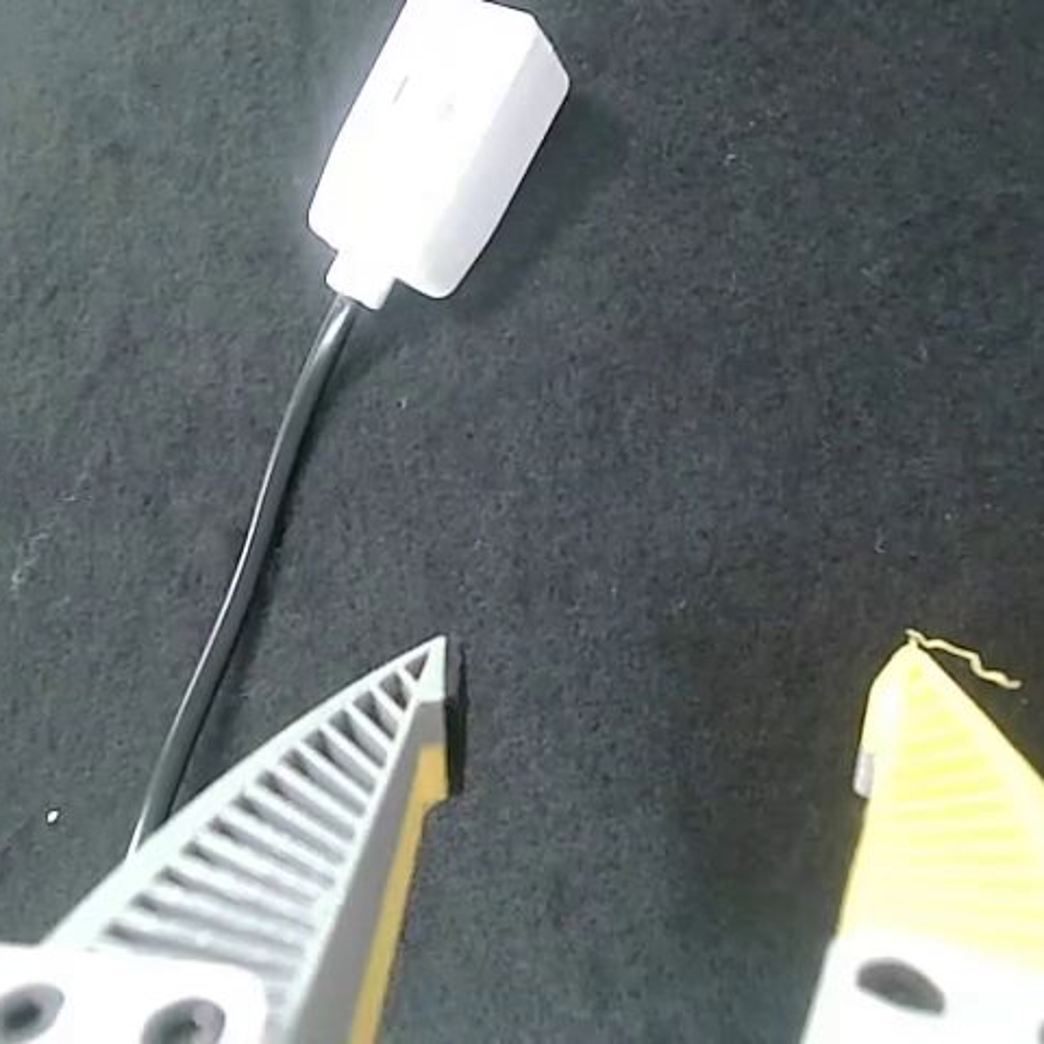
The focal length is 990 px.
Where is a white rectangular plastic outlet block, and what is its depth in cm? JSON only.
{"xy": [455, 107], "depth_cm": 17.8}
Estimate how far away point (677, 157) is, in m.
0.183
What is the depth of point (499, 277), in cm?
19.1
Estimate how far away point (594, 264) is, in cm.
18.4
